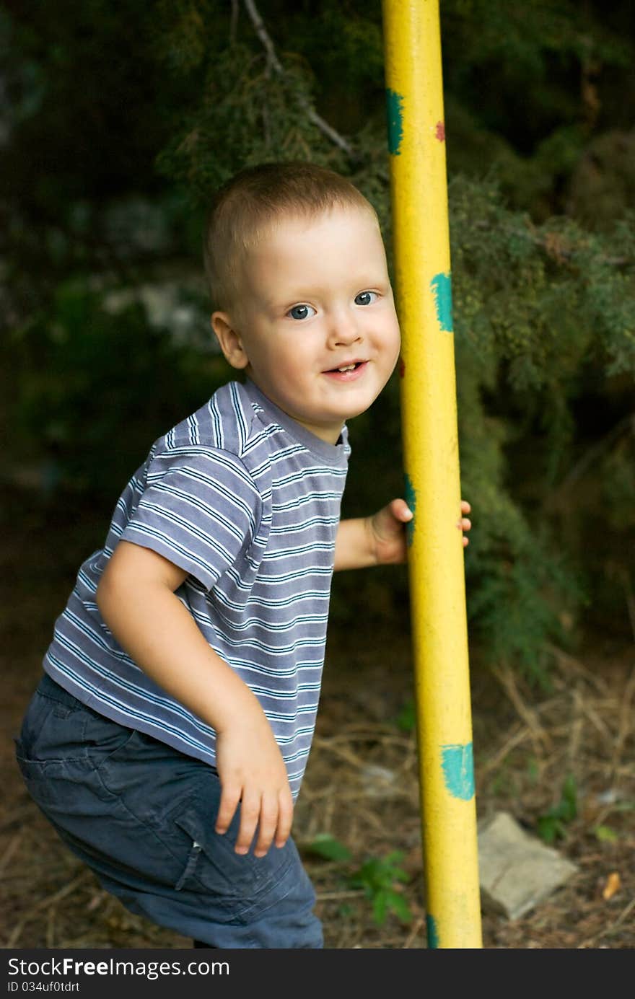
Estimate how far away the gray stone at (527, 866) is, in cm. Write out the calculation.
Edges: (480, 824), (562, 887)
Physical size: about 24.6 cm
Size in the image = sqrt((562 - 480)^2 + (887 - 824)^2) = 103 px
Focal length: about 1090 px
Distance from the camera = focal length * physical size / size in the image = 1090 * 24.6 / 103 = 260.3 cm
